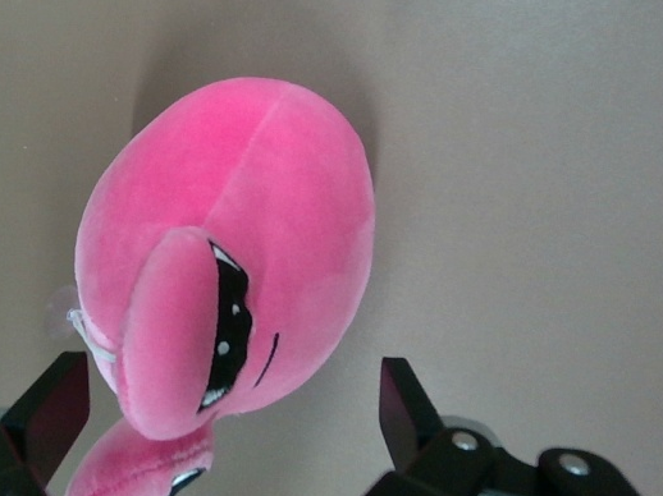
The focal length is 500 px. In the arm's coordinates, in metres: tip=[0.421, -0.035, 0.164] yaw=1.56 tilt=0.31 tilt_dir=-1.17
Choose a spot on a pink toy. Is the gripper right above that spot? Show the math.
Pink toy: at (237, 232)
Spot straight below the gripper: (234, 386)
Offset right in the picture: about -0.007 m
Offset up in the picture: about 0.045 m
Picture right, in the arm's axes = (cos(yaw), sin(yaw)) = (cos(1.56), sin(1.56)) = (0.011, 1.000)
Picture up, in the arm's axes = (-sin(yaw), cos(yaw)) = (-1.000, 0.011)
Move = offset right * picture right + offset up * picture up = -0.007 * (0.011, 1.000) + 0.045 * (-1.000, 0.011) = (-0.045, -0.007) m
Goal = tip + move = (0.421, -0.035) + (-0.045, -0.007) = (0.376, -0.042) m
Length of the move = sqrt((-0.045)^2 + (-0.007)^2) = 0.046 m
Lined up (within 0.02 m)? 0.046 >= 0.02, so no
